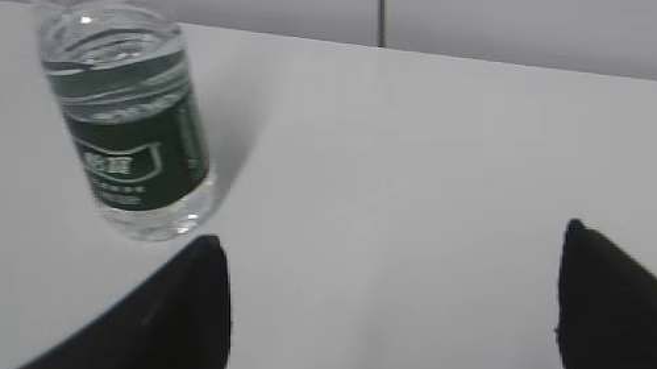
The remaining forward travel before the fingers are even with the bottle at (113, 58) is 16.0 cm.
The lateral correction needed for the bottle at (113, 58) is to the left.
